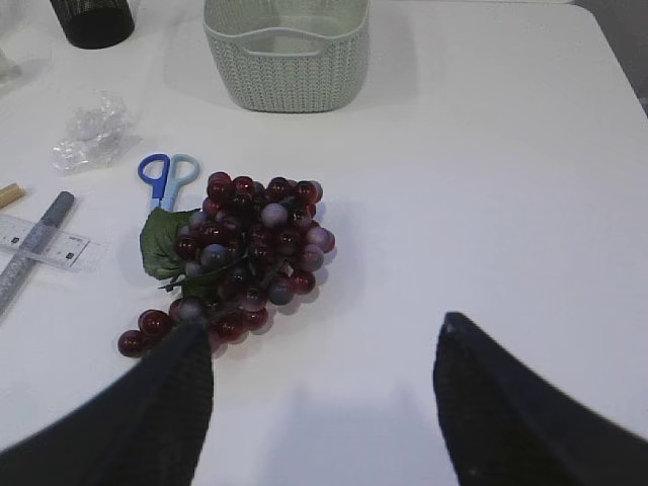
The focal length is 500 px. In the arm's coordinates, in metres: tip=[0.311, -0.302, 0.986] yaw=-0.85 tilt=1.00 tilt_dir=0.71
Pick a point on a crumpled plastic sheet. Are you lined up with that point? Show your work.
Crumpled plastic sheet: at (90, 131)
Spot straight below the gripper: (310, 463)
Error right in the picture ~ -0.211 m
Error up in the picture ~ 0.301 m
Picture right, in the arm's axes = (cos(yaw), sin(yaw)) = (cos(-0.85), sin(-0.85)) = (0.660, -0.751)
Picture up, in the arm's axes = (-sin(yaw), cos(yaw)) = (0.751, 0.660)
Move = error right * picture right + error up * picture up = -0.211 * (0.660, -0.751) + 0.301 * (0.751, 0.660) = (0.087, 0.357) m
New position = tip + move = (0.311, -0.302) + (0.087, 0.357) = (0.398, 0.055) m
Length of the move = sqrt(0.087**2 + 0.357**2) = 0.367 m
Lined up (within 0.02 m)? 0.367 >= 0.02, so no
